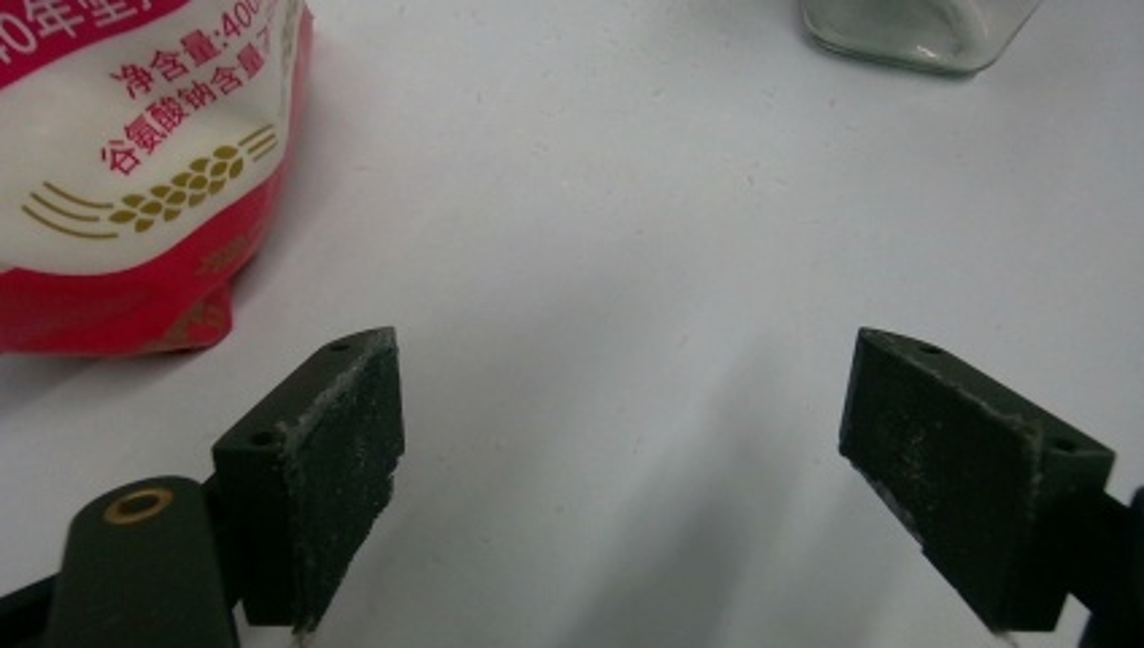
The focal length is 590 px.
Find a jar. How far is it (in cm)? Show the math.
Pixel: (948, 36)
Endpoints: (816, 37), (1010, 37)
Span in the image = 1010 - 816 = 194 px
True span ≈ 7.1 cm
Distance from the camera = focal length × true span / span in the image = 590 × 7.1 / 194 = 21.6 cm
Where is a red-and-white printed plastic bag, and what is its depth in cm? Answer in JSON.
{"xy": [152, 87], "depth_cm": 9.5}
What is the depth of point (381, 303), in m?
0.140
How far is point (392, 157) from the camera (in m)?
0.168
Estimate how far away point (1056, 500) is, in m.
0.063
